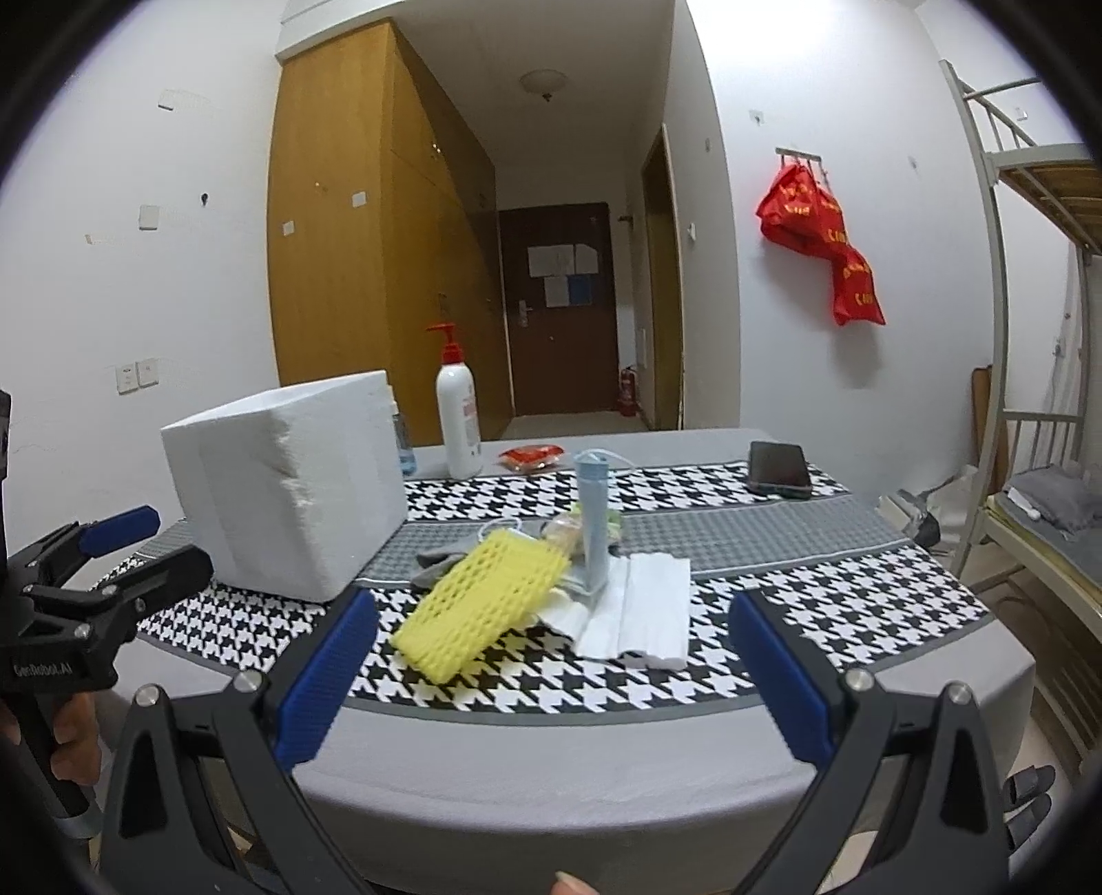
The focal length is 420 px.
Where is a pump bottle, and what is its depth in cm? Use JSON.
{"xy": [459, 410], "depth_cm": 51.3}
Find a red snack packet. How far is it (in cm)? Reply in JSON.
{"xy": [531, 455], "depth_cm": 54.5}
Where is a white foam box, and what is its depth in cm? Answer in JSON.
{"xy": [290, 493], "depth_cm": 26.1}
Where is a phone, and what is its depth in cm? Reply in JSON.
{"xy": [779, 469], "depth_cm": 45.9}
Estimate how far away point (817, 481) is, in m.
0.440
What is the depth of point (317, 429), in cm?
28.8
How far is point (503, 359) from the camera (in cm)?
380.6
